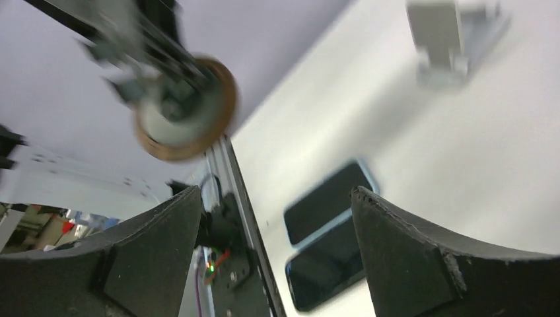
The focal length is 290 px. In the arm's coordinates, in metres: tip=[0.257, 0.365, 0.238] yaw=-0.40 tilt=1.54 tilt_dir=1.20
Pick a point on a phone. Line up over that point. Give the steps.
Phone: pixel (325, 269)
Where the gripper would land: (427, 279)
Gap right in the picture ≈ -0.115 m
Gap up in the picture ≈ 0.031 m
Picture right, in the arm's axes = (cos(yaw), sin(yaw)) = (cos(-0.40), sin(-0.40)) = (0.921, -0.389)
Picture up, in the arm's axes = (-sin(yaw), cos(yaw)) = (0.389, 0.921)
Move = gap right · picture right + gap up · picture up = -0.115 · (0.921, -0.389) + 0.031 · (0.389, 0.921) = (-0.094, 0.073) m
New position = tip + move = (0.257, 0.365) + (-0.094, 0.073) = (0.163, 0.438) m
Distance to move = √((-0.094)² + 0.073²) = 0.119 m
Lined up before the move (within 0.02 m)? 0.119 ≥ 0.02, so no
